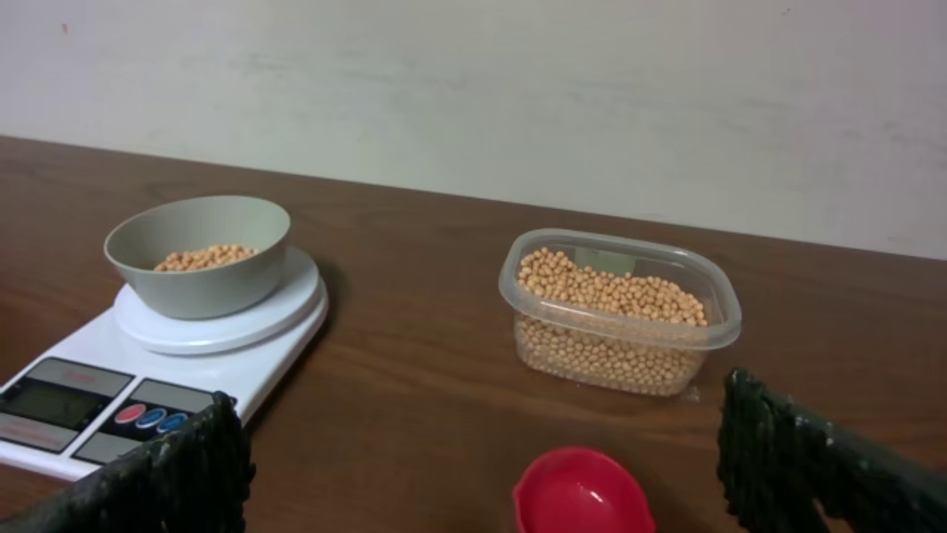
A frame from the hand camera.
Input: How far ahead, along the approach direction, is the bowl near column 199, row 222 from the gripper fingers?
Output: 28.9 centimetres.
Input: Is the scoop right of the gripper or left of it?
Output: Right.
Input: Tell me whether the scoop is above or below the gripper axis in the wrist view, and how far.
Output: Down: 14.5 centimetres.
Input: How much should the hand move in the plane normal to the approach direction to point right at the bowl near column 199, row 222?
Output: Left: 21.9 centimetres and down: 5.8 centimetres.
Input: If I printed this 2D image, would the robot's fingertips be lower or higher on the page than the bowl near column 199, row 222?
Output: Lower.
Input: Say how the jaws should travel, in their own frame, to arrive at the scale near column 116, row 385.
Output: Left: 22.0 centimetres, down: 12.0 centimetres and forward: 16.4 centimetres.
